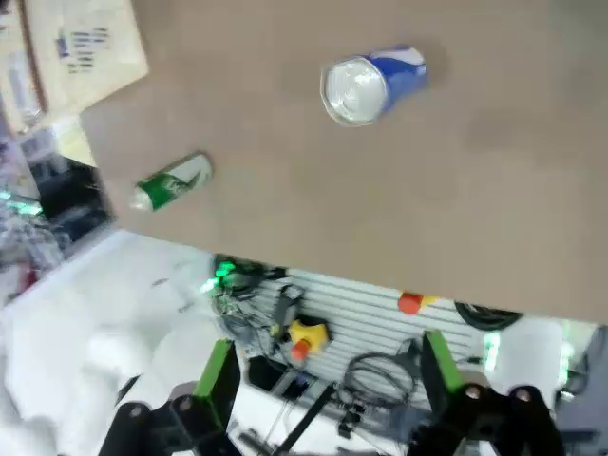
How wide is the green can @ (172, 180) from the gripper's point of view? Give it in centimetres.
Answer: 4.8cm.
